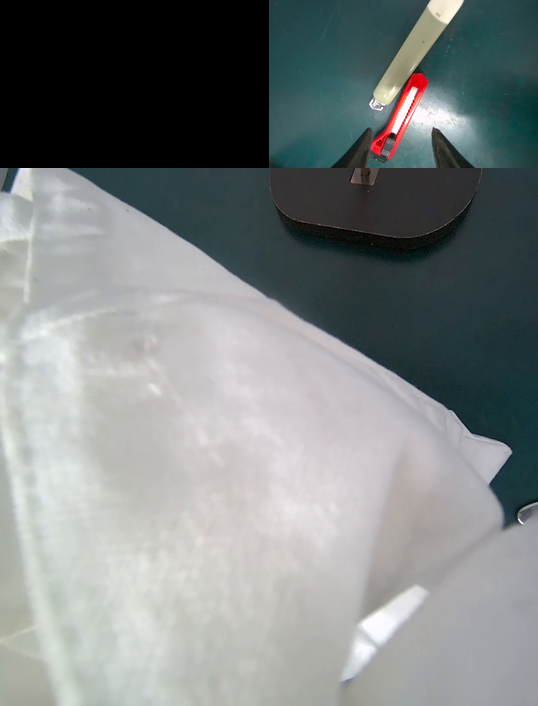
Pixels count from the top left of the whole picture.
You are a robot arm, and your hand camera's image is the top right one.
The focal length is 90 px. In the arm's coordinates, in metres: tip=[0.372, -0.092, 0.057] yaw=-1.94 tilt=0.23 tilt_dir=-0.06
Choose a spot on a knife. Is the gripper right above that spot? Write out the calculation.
Knife: pixel (400, 116)
Where the gripper would land: (404, 113)
Gap right in the picture: about -0.006 m
Gap up in the picture: about -0.003 m
Picture right, in the arm's axes = (cos(yaw), sin(yaw)) = (cos(-1.94), sin(-1.94)) = (-0.361, -0.933)
Picture up, in the arm's axes = (-sin(yaw), cos(yaw)) = (0.933, -0.361)
Move = gap right * picture right + gap up * picture up = -0.006 * (-0.361, -0.933) + (-0.003) * (0.933, -0.361) = (-0.001, 0.007) m
Target = tip + move = (0.372, -0.092) + (-0.001, 0.007) = (0.371, -0.085) m
Length of the move = sqrt((-0.001)^2 + 0.007^2) = 0.007 m
Lined up (within 0.02 m)? 0.007 < 0.02, so yes
